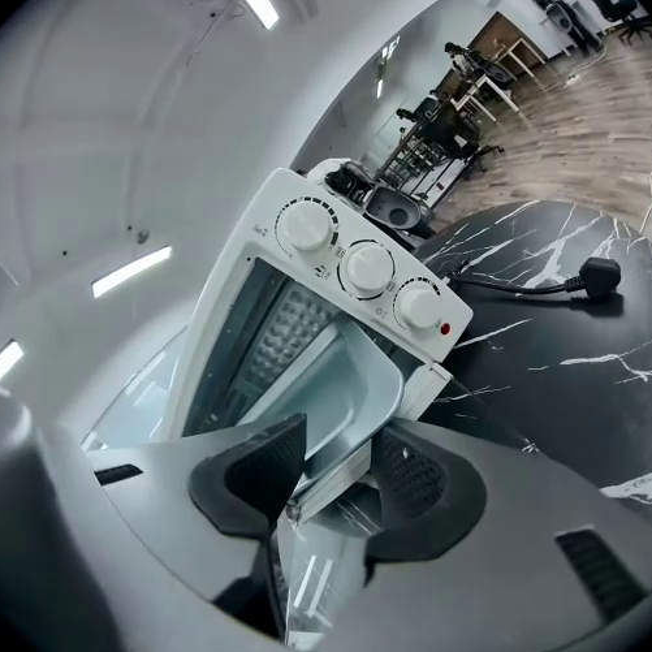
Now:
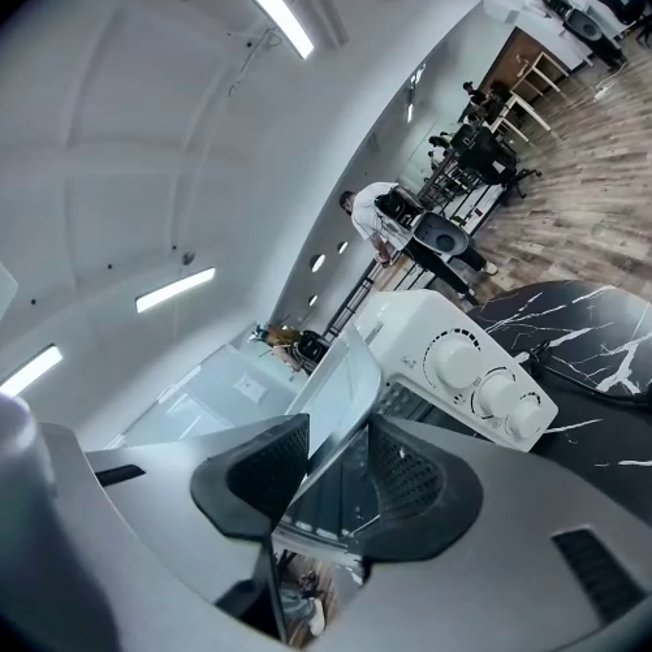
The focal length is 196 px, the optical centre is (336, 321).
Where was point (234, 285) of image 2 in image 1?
[193, 263]
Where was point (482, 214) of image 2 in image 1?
[443, 188]
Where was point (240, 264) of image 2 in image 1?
[198, 242]
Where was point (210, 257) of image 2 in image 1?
[165, 234]
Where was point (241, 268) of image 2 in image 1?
[200, 246]
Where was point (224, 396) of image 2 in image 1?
hidden
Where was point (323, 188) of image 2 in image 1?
[283, 159]
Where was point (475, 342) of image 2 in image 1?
[330, 211]
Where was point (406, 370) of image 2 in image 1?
[259, 238]
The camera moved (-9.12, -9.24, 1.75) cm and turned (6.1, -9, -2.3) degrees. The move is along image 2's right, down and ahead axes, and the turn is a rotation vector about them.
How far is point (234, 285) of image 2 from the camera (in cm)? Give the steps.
In image 1: (193, 263)
Lens distortion: too large to triangulate
Estimated depth ≈ 382.8 cm
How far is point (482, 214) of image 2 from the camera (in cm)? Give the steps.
In image 1: (443, 188)
Lens distortion: too large to triangulate
Estimated depth ≈ 222.0 cm
